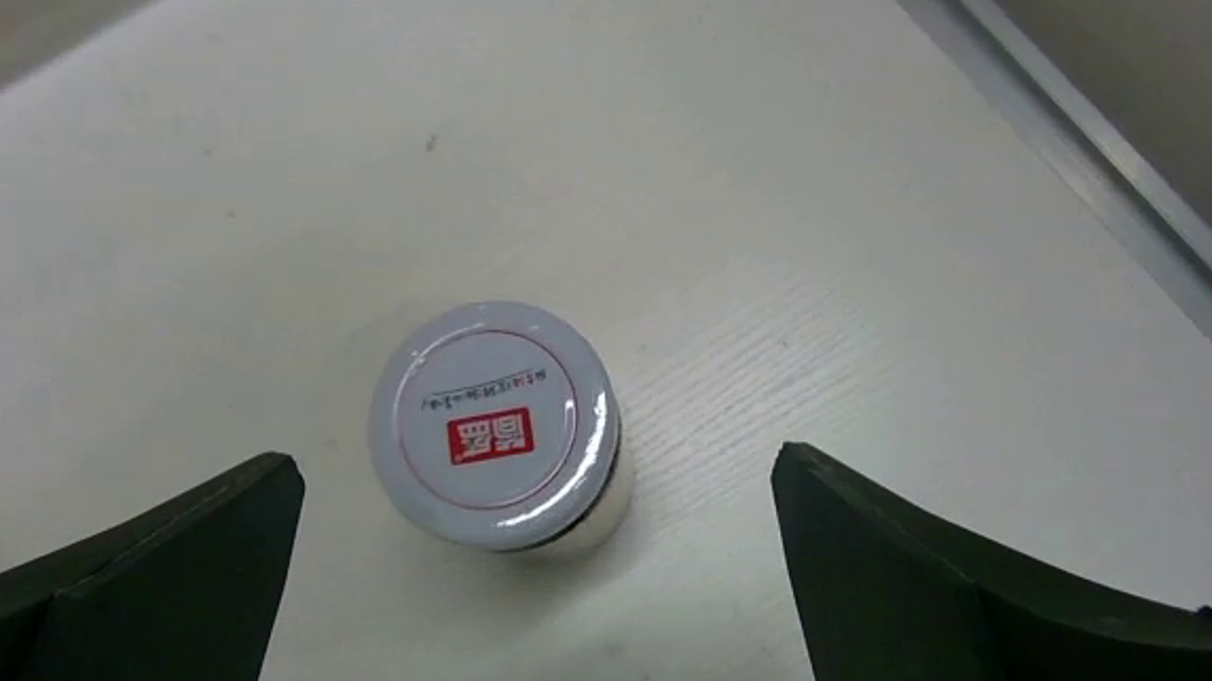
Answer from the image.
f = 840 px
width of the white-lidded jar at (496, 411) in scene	6 cm
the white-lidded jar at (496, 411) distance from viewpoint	20 cm
